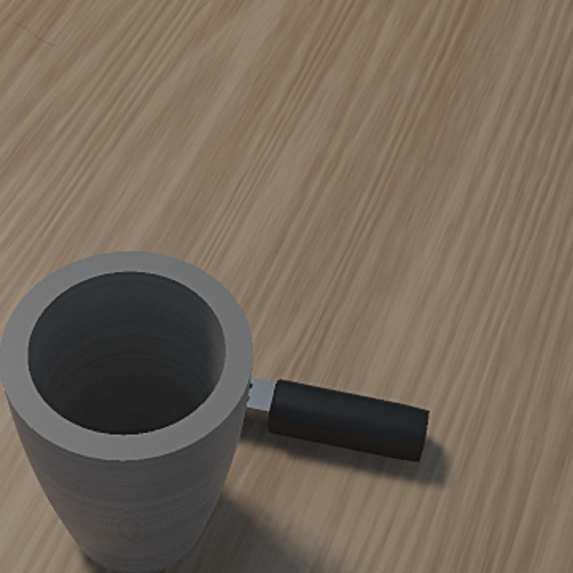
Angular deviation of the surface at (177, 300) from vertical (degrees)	1
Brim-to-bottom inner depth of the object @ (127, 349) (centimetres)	6
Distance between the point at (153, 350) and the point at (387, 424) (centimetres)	6
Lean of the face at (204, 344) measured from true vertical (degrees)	3
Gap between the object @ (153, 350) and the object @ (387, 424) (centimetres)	1
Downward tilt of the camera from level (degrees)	52
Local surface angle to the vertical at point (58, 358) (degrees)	4
